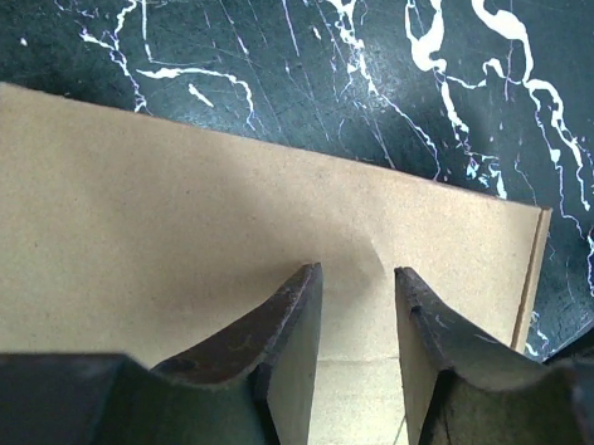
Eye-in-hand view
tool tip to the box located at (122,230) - 6.6 centimeters
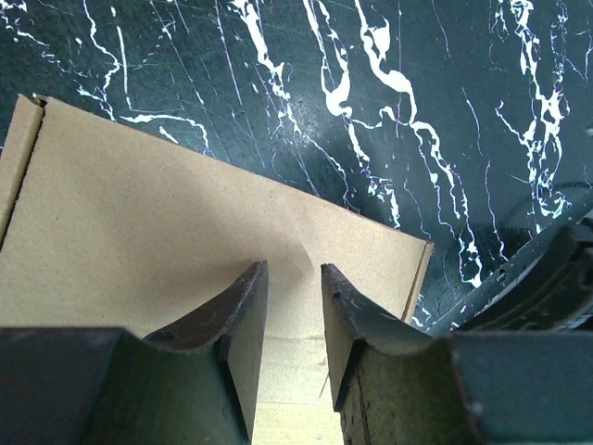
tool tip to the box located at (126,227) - 6.5 centimeters
